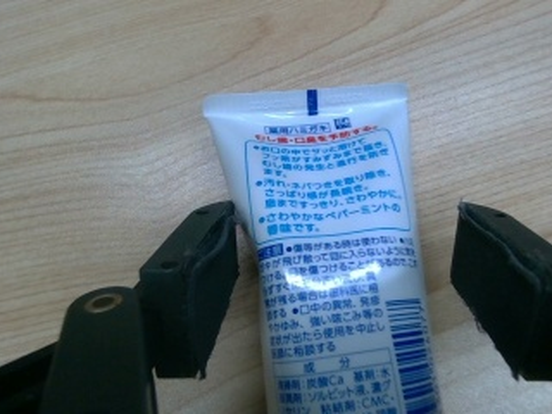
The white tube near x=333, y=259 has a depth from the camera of 8.3 centimeters.
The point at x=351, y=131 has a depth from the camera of 10.6 centimeters.
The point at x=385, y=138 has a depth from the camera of 10.3 centimeters.
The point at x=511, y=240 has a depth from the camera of 6.9 centimeters.
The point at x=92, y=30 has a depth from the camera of 13.6 centimeters.
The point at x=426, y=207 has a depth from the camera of 11.2 centimeters.
